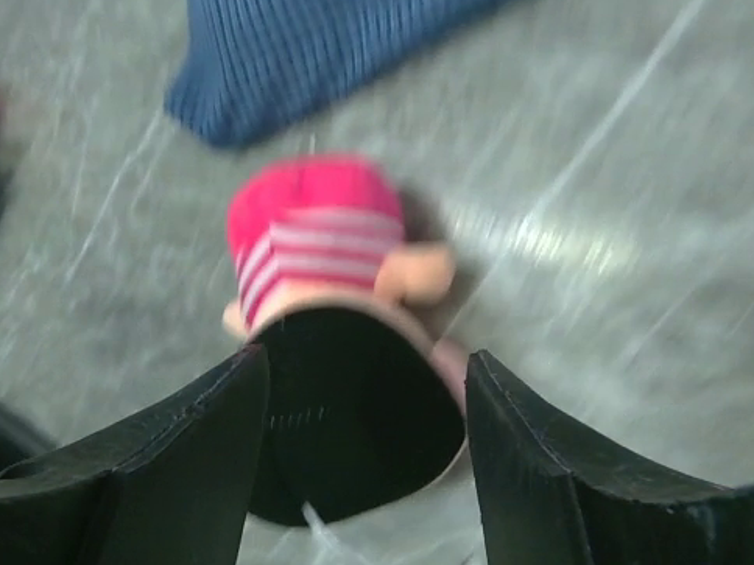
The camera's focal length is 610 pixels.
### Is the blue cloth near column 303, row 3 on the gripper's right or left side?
left

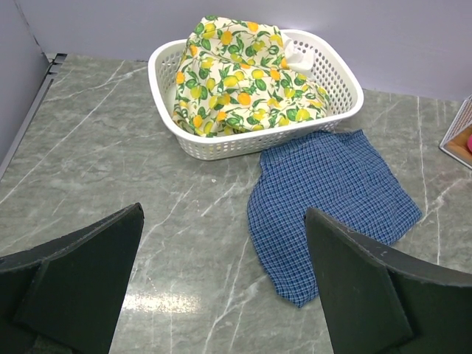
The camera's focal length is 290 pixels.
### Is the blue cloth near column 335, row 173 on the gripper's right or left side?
right

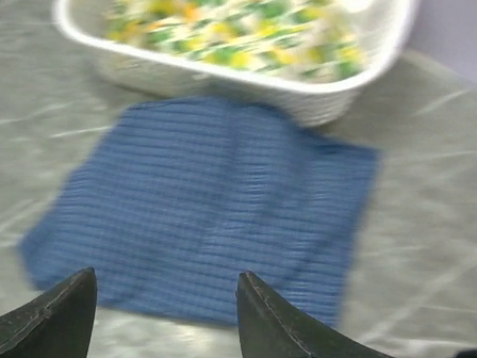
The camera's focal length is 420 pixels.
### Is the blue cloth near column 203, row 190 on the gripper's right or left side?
right

